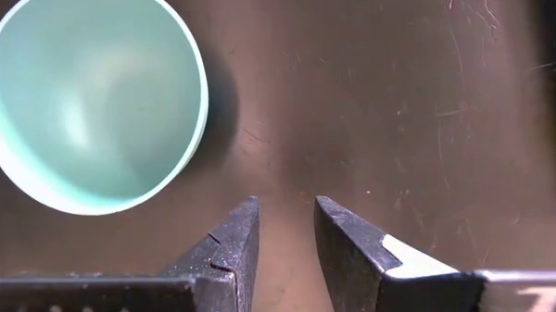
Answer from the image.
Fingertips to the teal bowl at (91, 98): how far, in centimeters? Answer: Approx. 22.3 cm
